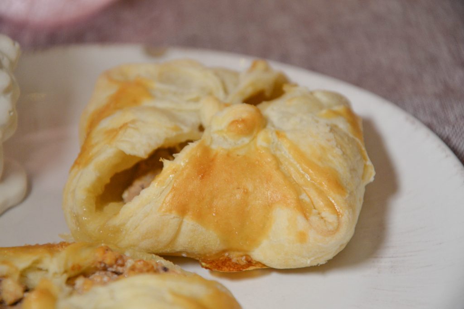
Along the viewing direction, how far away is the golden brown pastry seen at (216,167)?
Approx. 25.4 centimetres
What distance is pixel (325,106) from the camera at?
Approx. 28.2 centimetres
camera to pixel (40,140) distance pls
Approx. 31.7 centimetres
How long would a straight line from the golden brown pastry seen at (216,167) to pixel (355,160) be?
Approx. 4.6 centimetres
